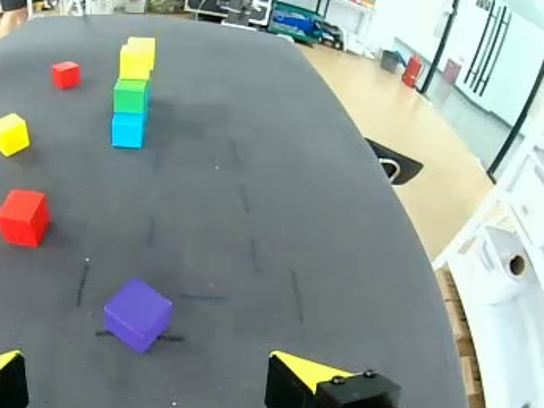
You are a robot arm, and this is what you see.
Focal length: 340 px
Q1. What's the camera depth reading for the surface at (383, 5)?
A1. Estimated at 384.8 cm.

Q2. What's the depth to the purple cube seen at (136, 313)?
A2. That's 16.8 cm.

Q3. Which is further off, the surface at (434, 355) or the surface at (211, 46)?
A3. The surface at (211, 46) is more distant.

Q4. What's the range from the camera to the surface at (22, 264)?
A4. Depth: 18.9 cm.

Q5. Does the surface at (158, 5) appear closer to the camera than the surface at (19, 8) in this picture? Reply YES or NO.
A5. NO.

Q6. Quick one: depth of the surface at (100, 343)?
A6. It's about 17.3 cm away.

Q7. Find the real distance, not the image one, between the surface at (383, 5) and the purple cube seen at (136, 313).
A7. About 493.1 cm apart.

